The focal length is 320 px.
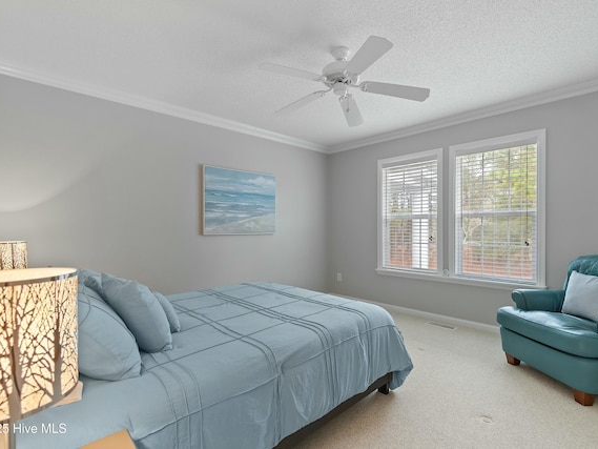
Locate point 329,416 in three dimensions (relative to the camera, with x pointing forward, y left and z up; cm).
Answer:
(185, -18, -113)

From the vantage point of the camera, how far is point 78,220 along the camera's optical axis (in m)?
3.04

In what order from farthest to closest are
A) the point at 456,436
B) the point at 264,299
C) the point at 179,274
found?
the point at 179,274 → the point at 264,299 → the point at 456,436

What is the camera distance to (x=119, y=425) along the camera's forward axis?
3.64 ft

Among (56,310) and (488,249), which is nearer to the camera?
(56,310)

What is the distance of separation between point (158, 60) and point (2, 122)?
141 cm

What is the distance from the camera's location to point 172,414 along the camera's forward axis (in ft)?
3.99

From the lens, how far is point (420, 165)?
4294mm

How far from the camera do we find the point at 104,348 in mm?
1277

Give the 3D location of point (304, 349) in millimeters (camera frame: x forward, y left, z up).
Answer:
(1713, -31, -679)

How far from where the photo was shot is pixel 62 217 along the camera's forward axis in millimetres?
2960

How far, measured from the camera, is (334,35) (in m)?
2.21

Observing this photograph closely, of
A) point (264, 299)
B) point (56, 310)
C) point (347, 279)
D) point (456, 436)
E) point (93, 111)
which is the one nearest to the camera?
point (56, 310)

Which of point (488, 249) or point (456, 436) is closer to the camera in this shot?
point (456, 436)

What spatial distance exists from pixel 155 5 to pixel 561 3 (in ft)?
8.18

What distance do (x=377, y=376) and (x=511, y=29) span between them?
2.56 m

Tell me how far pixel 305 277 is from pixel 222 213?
71.4 inches

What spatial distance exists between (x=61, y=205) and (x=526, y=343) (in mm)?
4237

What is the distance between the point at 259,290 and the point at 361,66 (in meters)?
2.02

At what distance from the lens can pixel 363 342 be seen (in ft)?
6.69

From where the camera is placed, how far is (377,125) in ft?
13.8

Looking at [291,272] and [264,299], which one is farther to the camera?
[291,272]

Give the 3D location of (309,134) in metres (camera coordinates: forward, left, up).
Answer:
(4.61, -0.16, 1.32)
